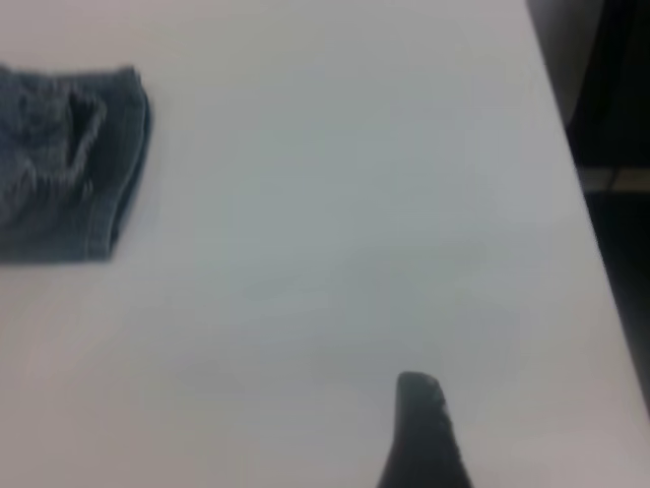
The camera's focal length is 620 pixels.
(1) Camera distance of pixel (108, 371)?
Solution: 17.6 inches
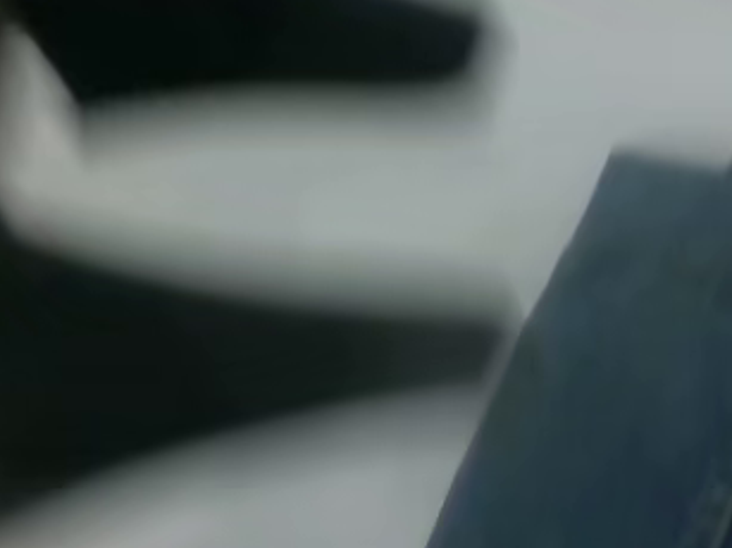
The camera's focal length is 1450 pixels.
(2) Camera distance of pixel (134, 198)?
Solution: 25.3 inches
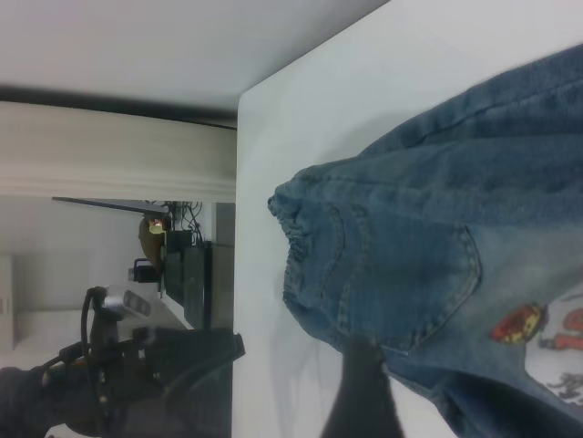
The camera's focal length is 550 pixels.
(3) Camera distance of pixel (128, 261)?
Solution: 123.0 inches
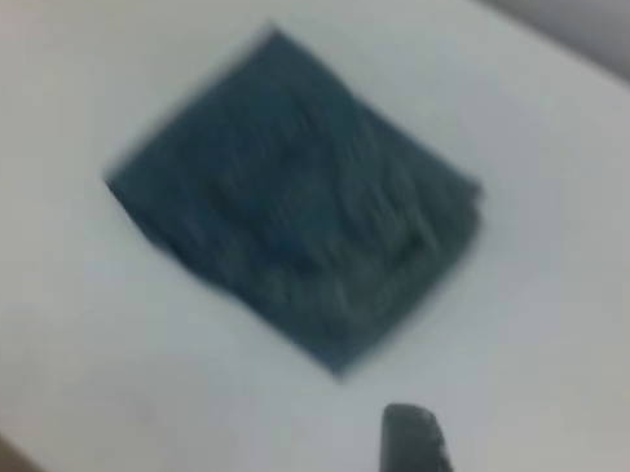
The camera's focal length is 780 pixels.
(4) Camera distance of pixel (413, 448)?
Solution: 4.2 inches
